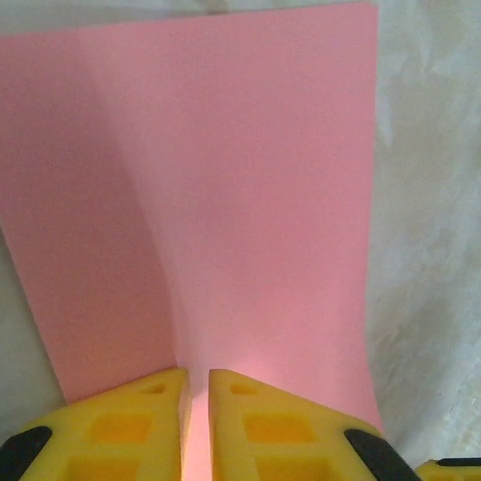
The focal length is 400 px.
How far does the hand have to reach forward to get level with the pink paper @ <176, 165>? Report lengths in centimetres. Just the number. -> 0.5
